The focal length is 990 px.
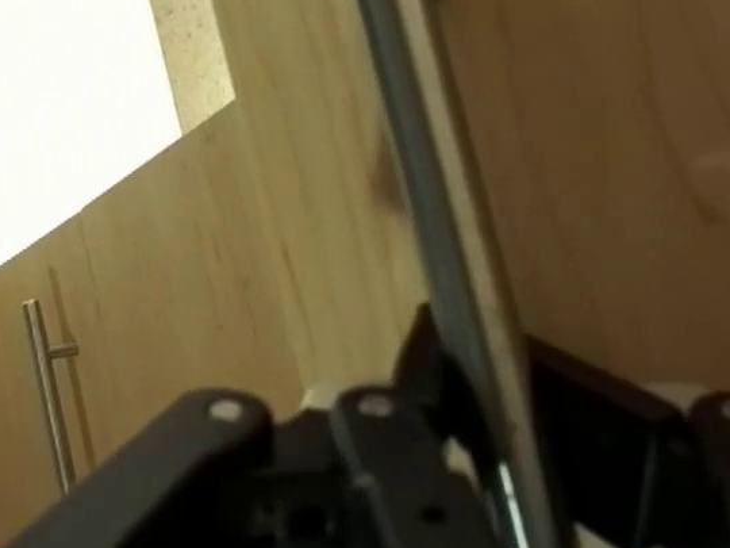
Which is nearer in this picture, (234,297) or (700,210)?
(700,210)

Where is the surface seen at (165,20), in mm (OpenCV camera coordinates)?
(-220, -278, 1076)

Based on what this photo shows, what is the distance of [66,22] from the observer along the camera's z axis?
3.429 feet

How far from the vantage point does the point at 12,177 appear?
0.97 meters

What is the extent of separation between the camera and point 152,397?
60.3cm

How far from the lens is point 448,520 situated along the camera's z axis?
9.8 cm

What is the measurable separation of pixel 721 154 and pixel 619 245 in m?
0.02

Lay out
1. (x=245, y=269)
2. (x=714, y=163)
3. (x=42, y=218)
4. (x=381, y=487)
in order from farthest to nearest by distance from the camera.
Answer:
(x=42, y=218) → (x=245, y=269) → (x=714, y=163) → (x=381, y=487)

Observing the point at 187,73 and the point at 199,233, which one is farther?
the point at 187,73

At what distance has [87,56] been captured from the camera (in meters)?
1.05

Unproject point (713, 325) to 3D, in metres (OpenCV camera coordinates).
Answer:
(0.056, 0.008, 0.167)

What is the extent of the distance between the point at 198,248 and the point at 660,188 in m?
0.40

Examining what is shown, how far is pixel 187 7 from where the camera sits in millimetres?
1046

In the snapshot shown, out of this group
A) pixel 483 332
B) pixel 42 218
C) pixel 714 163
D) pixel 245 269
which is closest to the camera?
pixel 483 332

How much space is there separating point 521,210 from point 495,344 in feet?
0.14

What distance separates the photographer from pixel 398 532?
9.6 centimetres

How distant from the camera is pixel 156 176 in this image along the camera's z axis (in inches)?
22.54

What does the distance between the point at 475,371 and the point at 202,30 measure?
94.6 centimetres

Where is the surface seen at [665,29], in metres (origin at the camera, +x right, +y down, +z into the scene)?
(0.049, -0.041, 0.169)

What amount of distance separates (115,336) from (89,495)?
1.780 feet

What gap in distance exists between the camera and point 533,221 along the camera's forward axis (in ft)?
0.59

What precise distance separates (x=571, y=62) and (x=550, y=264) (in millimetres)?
35
